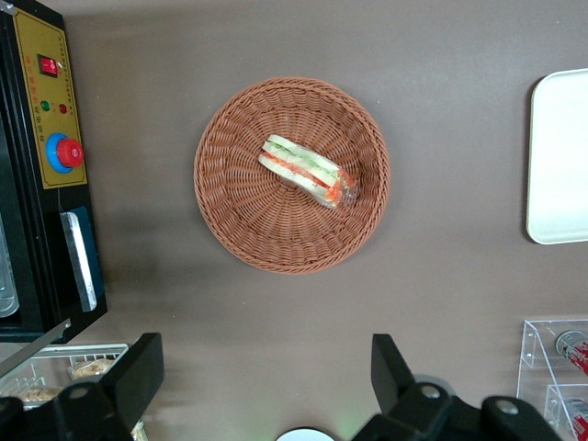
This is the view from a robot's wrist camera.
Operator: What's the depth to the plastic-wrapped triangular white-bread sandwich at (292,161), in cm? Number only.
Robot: 50.1
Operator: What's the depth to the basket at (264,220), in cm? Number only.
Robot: 59.3
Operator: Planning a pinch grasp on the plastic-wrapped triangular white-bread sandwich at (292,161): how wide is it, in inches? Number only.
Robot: 1.9
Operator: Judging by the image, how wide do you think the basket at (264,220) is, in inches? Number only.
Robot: 11.5
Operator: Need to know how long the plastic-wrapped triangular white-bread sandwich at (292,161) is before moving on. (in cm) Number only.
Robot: 16.5
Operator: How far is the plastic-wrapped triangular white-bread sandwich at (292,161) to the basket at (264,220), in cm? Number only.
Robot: 13.2
